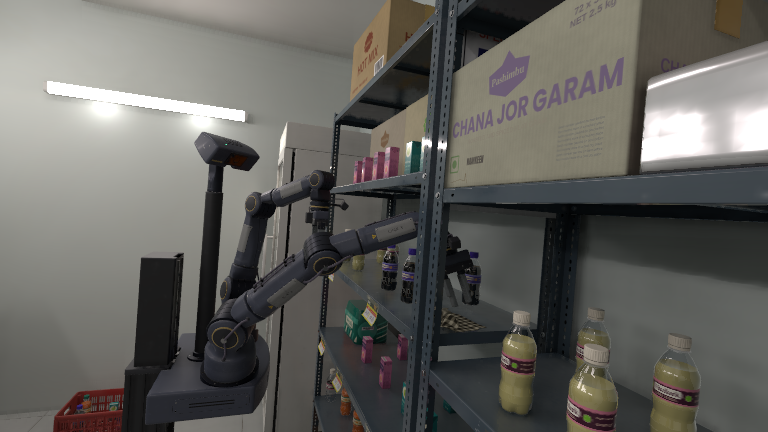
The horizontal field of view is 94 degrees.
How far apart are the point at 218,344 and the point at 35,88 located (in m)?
2.50

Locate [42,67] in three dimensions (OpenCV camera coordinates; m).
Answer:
(-2.177, -0.947, 2.306)

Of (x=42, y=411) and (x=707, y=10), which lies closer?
(x=707, y=10)

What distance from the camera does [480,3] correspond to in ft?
2.46

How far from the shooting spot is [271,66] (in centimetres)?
276.4

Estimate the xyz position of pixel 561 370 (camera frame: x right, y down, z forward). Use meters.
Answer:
(0.399, 0.347, 0.812)

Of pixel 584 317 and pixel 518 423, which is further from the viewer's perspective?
pixel 584 317

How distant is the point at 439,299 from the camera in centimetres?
80.6

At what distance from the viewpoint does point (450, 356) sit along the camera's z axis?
1.45 metres

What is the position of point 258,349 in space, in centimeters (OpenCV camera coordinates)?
(-43.7, 46.4, 125.8)

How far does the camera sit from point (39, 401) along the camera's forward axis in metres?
2.37

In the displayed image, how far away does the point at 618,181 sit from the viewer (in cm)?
39.3

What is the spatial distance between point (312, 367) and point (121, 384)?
1.46 meters

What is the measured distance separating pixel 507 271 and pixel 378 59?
0.89 meters

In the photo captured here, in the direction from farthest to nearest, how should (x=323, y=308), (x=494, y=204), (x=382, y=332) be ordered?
(x=323, y=308), (x=382, y=332), (x=494, y=204)

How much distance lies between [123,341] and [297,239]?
5.073ft

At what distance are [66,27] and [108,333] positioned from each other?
2.04m

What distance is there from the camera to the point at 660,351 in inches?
28.17

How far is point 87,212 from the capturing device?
2.41 m

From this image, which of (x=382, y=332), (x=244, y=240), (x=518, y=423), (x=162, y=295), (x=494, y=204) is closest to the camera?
(x=518, y=423)

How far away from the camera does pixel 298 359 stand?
2.14 meters

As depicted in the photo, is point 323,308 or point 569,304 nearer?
point 569,304

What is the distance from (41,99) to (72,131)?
0.813 ft
